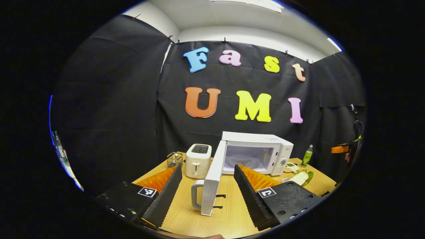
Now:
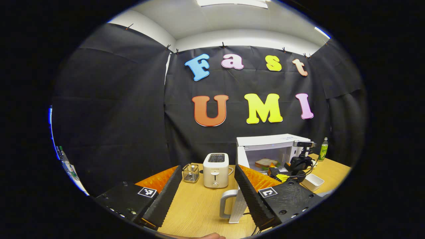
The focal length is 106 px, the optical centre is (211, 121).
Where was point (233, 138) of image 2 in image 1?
[219, 131]
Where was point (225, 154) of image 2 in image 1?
[209, 146]
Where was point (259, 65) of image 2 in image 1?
[257, 64]
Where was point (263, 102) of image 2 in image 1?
[254, 100]
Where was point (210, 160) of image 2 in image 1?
[193, 150]
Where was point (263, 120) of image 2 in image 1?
[252, 118]
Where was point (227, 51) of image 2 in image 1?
[228, 47]
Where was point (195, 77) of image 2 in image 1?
[191, 68]
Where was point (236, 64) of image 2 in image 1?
[234, 61]
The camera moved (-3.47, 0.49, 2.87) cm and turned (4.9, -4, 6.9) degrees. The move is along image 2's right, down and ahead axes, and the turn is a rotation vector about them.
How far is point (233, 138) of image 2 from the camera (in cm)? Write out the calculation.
In image 1: (219, 131)
Lens distortion: small
Corrected for the turn = (219, 131) rotated by (-4.9, 4, -6.9) degrees = (228, 139)
Disparity in x = 228 - 233 = -5 px, too small to triangulate
Depth ≈ 83.2 cm
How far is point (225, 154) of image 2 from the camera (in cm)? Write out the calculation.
In image 1: (209, 146)
Lens distortion: too large to triangulate
Depth ≈ 55.6 cm
